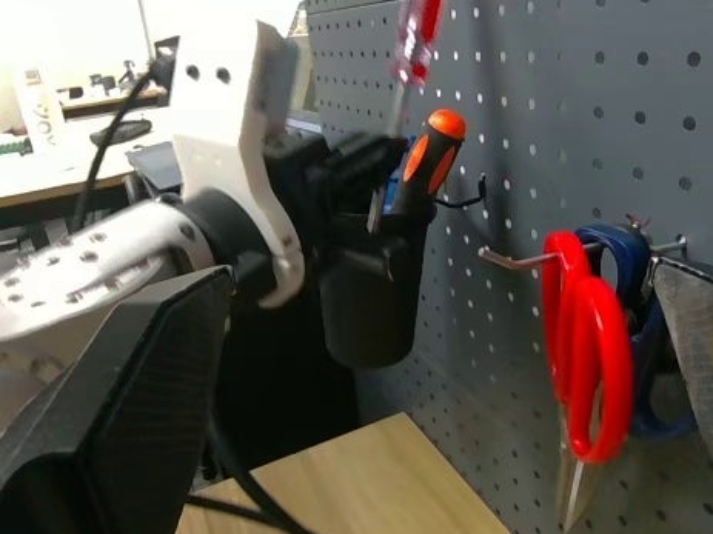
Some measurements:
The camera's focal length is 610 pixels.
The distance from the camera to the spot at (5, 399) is 0.188 metres.
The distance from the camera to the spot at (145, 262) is 0.227 metres.
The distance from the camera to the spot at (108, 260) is 0.222 metres.
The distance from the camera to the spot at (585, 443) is 0.234 metres.
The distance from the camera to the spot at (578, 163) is 0.301 metres.
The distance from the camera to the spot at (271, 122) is 0.249 metres.
